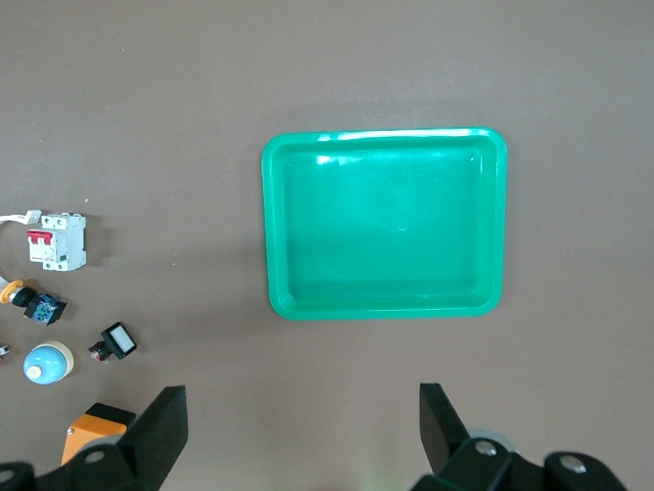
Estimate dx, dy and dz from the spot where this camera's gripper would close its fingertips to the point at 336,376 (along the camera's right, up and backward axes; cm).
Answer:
(2.2, -14.3, -45.2)

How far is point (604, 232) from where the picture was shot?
566 mm

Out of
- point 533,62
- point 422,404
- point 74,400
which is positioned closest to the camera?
point 422,404

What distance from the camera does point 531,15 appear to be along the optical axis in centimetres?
52.0

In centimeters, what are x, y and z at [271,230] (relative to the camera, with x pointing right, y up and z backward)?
(-8.2, 2.3, -56.1)

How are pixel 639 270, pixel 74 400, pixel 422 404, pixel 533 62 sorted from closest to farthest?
pixel 422 404
pixel 533 62
pixel 639 270
pixel 74 400

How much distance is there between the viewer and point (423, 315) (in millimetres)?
568

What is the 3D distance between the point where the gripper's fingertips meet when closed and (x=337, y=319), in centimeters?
41.4

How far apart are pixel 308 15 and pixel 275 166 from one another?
206 mm

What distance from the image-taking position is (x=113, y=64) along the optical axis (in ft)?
1.796

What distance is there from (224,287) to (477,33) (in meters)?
0.505

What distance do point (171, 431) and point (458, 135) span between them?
50.2cm

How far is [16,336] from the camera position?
2.042ft

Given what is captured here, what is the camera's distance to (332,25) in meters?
0.530

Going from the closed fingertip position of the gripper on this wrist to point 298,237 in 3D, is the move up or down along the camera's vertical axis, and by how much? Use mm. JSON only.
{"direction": "up", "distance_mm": 73}

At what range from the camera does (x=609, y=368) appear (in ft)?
1.971

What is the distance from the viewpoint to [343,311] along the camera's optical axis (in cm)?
57.2

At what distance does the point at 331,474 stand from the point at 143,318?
39.4 centimetres

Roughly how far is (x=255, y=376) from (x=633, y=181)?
623 millimetres

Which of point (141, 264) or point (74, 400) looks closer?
point (141, 264)

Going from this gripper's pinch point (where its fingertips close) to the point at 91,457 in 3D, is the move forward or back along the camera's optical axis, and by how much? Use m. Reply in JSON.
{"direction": "back", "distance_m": 0.062}

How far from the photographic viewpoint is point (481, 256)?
571 millimetres

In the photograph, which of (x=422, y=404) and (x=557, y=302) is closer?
(x=422, y=404)

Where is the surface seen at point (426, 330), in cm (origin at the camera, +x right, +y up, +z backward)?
(14.7, -12.7, -59.9)

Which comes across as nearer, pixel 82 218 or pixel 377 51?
pixel 377 51

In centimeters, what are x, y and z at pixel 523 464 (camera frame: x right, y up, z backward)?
(5.2, -5.8, -10.4)

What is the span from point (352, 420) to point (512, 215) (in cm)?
39.9
